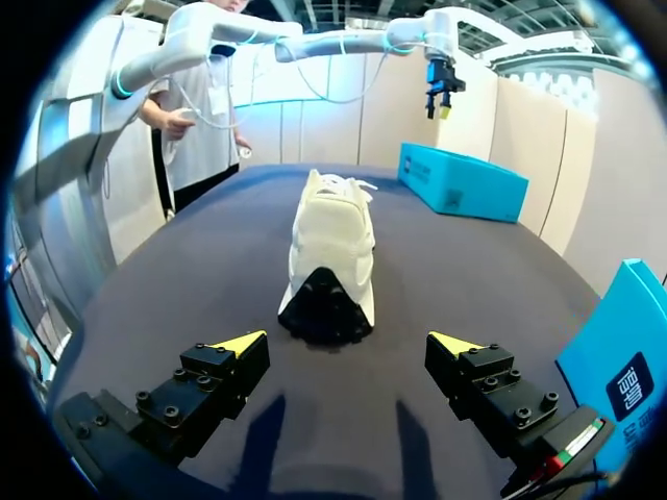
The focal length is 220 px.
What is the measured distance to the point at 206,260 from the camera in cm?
27.2

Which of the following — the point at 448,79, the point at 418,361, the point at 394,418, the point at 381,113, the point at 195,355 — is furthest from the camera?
the point at 381,113

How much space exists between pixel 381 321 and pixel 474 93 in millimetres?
2173

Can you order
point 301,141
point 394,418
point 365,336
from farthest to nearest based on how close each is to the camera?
point 301,141 → point 365,336 → point 394,418

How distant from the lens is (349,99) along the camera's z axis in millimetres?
1612

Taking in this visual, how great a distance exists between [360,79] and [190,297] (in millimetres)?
2084

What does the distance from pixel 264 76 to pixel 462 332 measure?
2.067 m

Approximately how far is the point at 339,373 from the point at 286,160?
7.105 ft

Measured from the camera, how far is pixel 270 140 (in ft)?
5.988

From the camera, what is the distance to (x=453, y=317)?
217 millimetres

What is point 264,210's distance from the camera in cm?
43.5

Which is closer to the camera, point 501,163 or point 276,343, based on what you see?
point 276,343

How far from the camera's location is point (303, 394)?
142 millimetres

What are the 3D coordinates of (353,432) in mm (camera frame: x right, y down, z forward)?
(4, 124, 118)

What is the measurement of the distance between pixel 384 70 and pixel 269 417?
2.160 metres

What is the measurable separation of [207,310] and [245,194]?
0.424 m

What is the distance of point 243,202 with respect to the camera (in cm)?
47.8

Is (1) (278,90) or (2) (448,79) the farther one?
(1) (278,90)

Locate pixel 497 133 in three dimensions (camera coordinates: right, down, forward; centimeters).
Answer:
(150.5, -123.5, 157.4)

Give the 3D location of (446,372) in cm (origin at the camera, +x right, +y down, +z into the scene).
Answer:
(4.0, 4.7, 7.3)

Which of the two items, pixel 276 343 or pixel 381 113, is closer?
pixel 276 343

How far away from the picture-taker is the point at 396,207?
0.490m

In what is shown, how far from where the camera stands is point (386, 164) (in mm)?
1845
